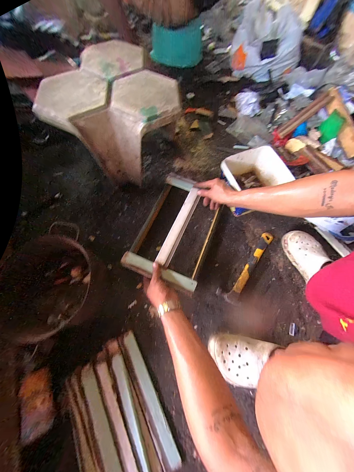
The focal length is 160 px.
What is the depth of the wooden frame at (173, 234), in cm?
53.7
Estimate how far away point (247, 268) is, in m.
0.53
